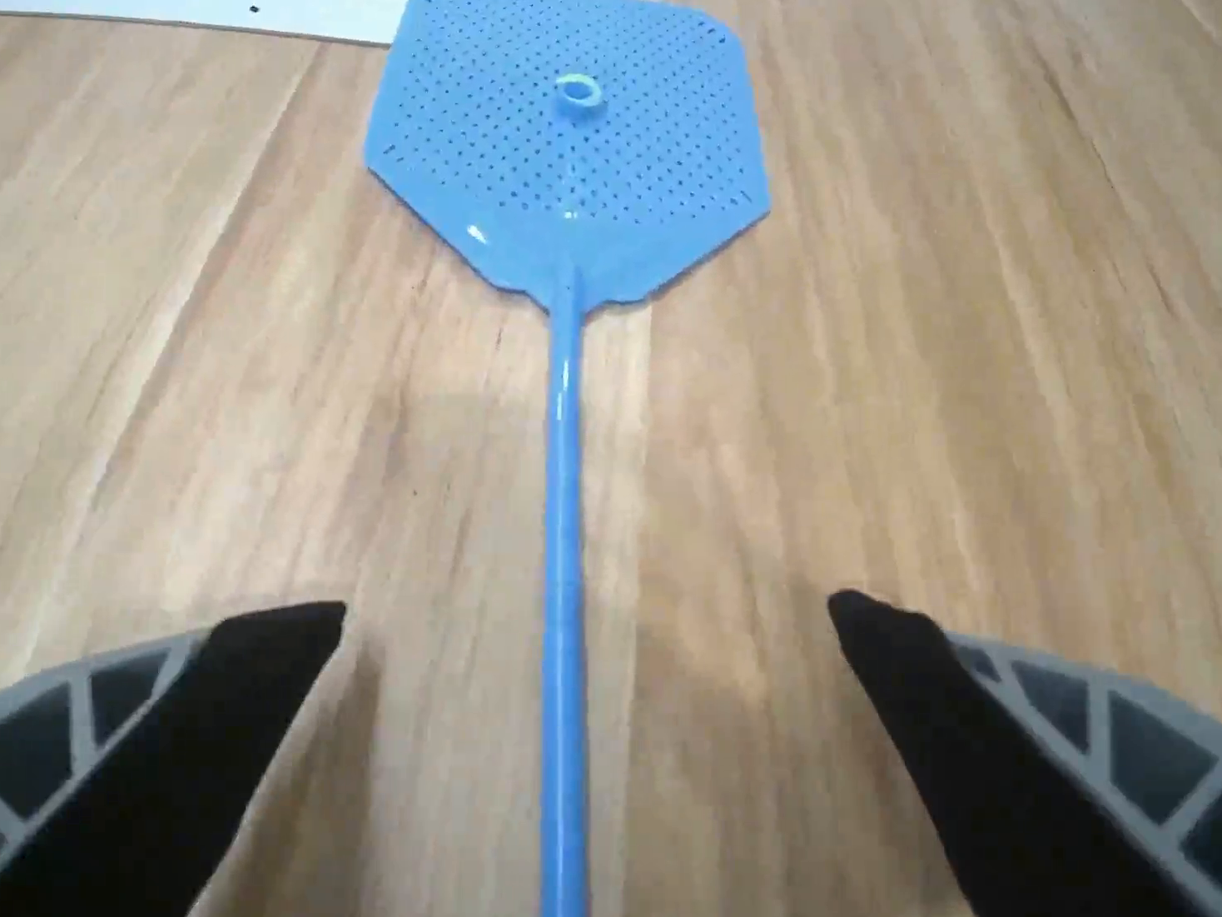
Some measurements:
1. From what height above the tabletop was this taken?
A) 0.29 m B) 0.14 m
B)
